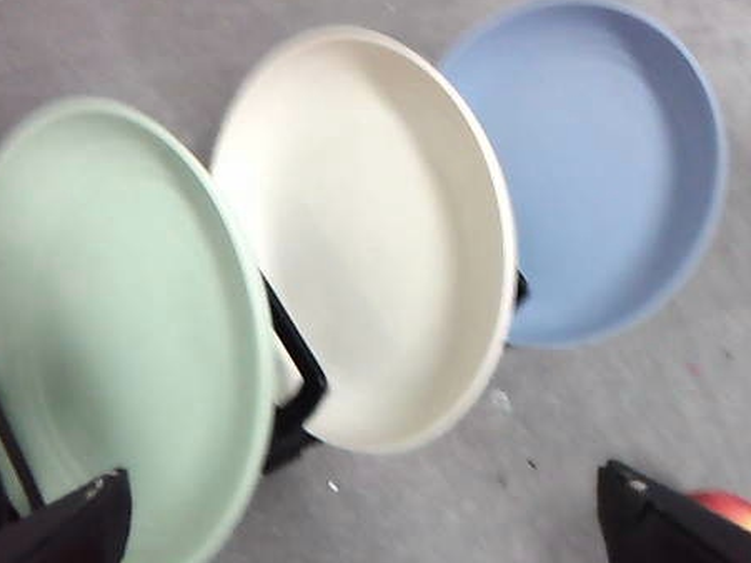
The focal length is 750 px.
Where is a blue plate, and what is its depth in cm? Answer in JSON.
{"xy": [595, 110], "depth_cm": 44.6}
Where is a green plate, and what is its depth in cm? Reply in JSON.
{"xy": [110, 307], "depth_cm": 34.9}
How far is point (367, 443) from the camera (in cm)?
39.1
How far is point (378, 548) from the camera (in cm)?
41.7
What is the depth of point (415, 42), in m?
0.636
